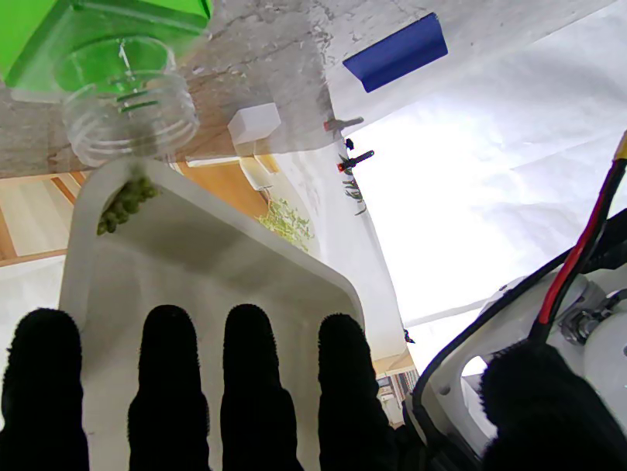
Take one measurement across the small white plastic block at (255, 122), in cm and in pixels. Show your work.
Actual size: about 7.6 cm
Opposite edges: (228, 129), (279, 117)
Apparent size = sqrt((279 - 228)^2 + (129 - 117)^2) = 52 px
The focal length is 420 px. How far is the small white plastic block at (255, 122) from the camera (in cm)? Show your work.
Depth = focal length * actual size / apparent size = 420 * 7.6 / 52 = 61.4 cm
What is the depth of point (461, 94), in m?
1.55
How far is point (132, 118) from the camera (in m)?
0.14
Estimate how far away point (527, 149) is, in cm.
154.9
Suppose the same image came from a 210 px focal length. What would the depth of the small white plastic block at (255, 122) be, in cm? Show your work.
Depth = focal length * actual size / apparent size = 210 * 7.6 / 52 = 30.7 cm
